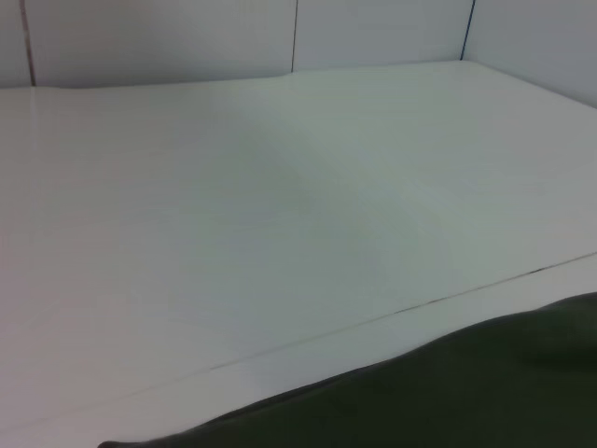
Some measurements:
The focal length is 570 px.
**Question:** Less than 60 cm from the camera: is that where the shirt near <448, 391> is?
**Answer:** yes

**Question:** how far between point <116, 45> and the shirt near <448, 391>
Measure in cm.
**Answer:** 65.3

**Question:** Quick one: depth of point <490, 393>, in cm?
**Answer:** 34.8

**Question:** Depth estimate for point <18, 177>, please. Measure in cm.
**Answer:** 54.2

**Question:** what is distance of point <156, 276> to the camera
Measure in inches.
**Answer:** 16.8

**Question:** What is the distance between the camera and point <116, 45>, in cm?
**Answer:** 78.4

